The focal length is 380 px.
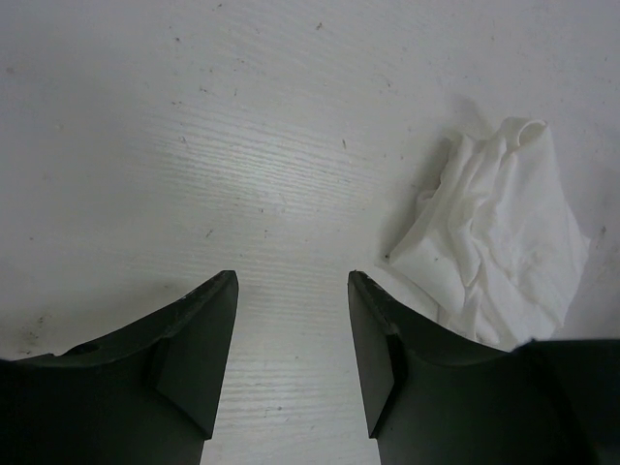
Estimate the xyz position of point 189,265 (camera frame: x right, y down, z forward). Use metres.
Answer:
(-0.054, 0.013, 0.179)

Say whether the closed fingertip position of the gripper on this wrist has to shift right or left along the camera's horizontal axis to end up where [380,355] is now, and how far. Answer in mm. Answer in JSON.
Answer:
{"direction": "right", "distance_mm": 23}

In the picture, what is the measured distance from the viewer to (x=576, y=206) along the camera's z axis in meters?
0.333

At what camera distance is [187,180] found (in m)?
0.177

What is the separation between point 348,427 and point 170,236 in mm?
154

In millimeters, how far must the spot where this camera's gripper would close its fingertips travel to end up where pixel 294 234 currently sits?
57

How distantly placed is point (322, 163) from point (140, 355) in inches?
6.26

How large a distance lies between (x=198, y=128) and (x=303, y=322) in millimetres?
114

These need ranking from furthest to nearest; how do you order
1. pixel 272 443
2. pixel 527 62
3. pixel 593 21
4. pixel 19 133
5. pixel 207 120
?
pixel 593 21
pixel 527 62
pixel 272 443
pixel 207 120
pixel 19 133

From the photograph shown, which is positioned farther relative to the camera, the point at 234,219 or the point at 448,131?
the point at 448,131

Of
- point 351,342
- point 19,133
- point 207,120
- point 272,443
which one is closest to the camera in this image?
point 19,133

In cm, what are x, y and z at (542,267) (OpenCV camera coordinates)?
(16.6, 2.1, 25.9)

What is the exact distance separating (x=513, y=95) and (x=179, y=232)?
266 mm

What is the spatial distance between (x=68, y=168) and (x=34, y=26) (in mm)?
56

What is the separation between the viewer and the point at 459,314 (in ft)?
0.794

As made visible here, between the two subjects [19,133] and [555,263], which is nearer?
[19,133]

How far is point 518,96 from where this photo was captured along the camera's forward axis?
0.288 metres

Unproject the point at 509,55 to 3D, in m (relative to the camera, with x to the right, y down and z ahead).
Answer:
(0.155, -0.137, 0.281)

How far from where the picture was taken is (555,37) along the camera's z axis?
30.7 cm

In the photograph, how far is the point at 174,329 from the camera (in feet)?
0.288

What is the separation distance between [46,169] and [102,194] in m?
0.022

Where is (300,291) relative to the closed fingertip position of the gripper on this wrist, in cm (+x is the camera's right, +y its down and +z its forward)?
(0.4, 1.2, 5.8)

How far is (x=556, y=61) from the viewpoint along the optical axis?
0.309 m

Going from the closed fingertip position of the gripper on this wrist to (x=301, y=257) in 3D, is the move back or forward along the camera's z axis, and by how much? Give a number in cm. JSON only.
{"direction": "forward", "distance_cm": 5.7}

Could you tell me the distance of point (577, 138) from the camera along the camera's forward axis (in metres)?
0.329

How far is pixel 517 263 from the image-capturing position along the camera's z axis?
9.94 inches

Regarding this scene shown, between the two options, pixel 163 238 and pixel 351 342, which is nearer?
pixel 163 238
